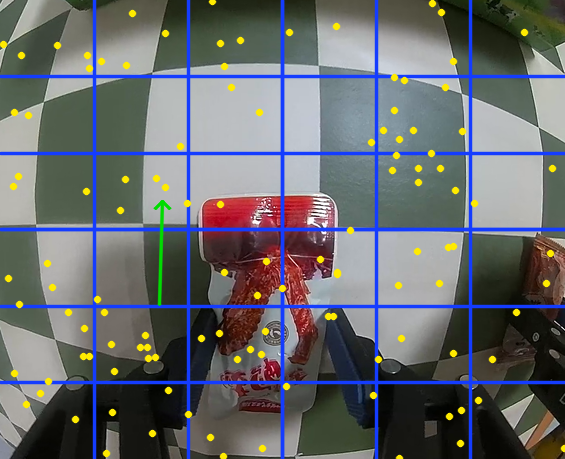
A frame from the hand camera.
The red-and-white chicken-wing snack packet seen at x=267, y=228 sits 4.6 inches from the camera.
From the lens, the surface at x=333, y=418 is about 5.8 inches away.
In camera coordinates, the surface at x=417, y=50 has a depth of 4.8 inches.
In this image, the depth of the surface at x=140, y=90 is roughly 4.7 inches.
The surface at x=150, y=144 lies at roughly 4.8 inches from the camera.
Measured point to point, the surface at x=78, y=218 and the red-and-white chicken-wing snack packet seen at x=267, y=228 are 4.4 inches apart.
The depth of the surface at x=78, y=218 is 5.0 inches.
